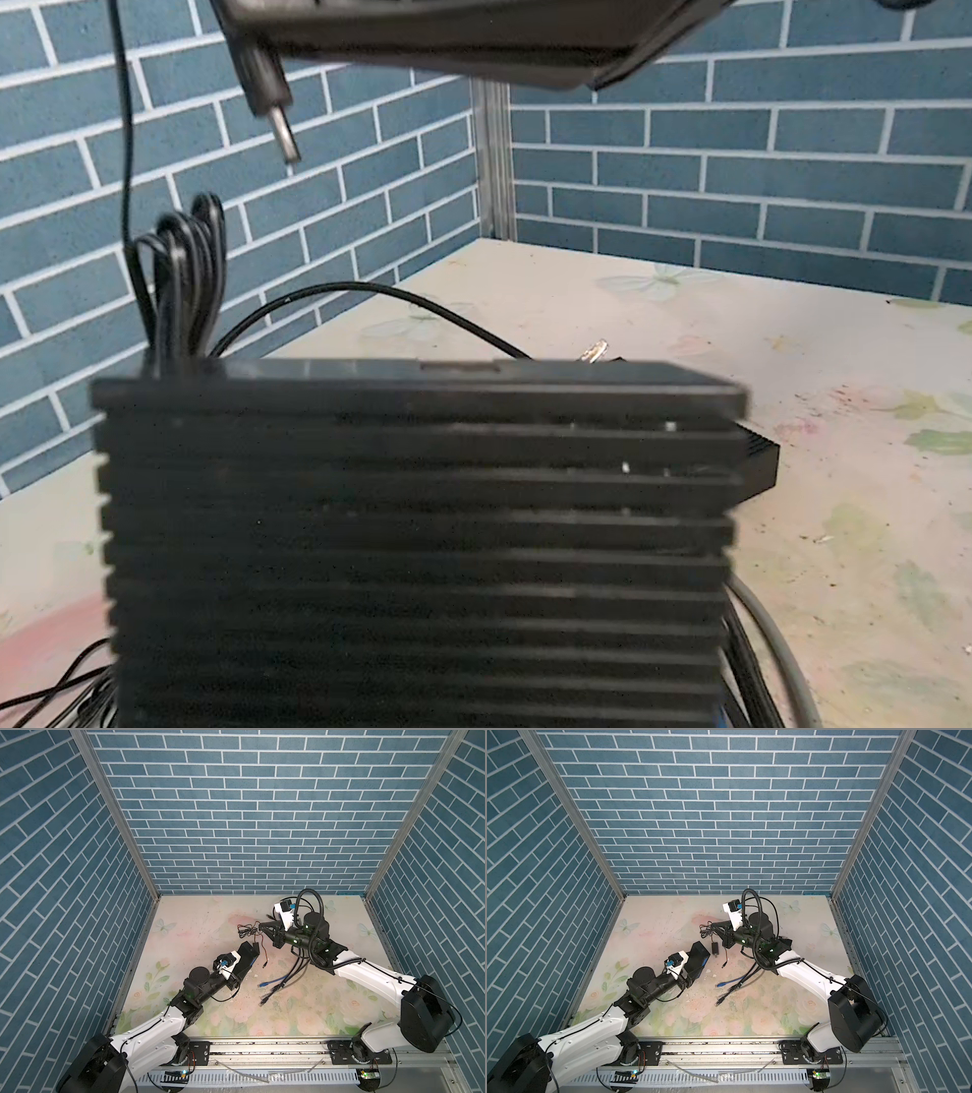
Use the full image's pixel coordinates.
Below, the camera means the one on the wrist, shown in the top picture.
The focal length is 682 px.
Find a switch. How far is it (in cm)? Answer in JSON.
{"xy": [417, 619], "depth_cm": 6.8}
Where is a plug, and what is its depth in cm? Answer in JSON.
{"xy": [268, 89], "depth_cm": 12.5}
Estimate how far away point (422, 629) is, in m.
0.068
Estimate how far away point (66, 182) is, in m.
0.529
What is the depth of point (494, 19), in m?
0.120
